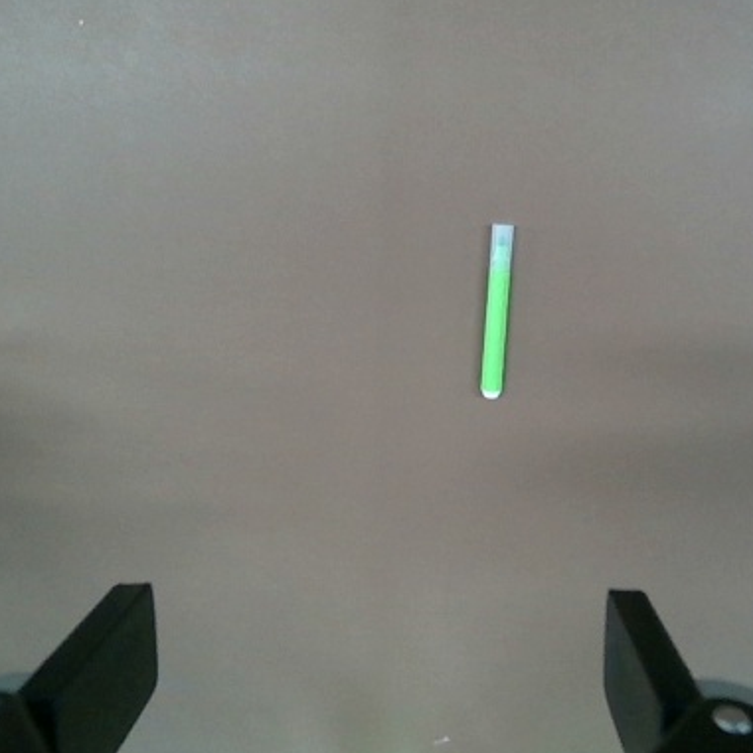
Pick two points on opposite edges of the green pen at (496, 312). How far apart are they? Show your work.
True size ~ 13.3 cm
Edge pixels: (491, 398), (503, 225)
Size in the image = sqrt((503 - 491)**2 + (398 - 225)**2) = 173 px
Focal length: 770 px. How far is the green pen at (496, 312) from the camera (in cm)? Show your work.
Depth = focal length * true size / size in the image = 770 * 13.3 / 173 = 59.2 cm
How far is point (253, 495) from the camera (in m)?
0.612
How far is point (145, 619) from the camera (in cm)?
14.7
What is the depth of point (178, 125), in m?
0.551
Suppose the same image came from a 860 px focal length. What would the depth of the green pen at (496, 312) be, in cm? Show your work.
Depth = focal length * true size / size in the image = 860 * 13.3 / 173 = 66.1 cm
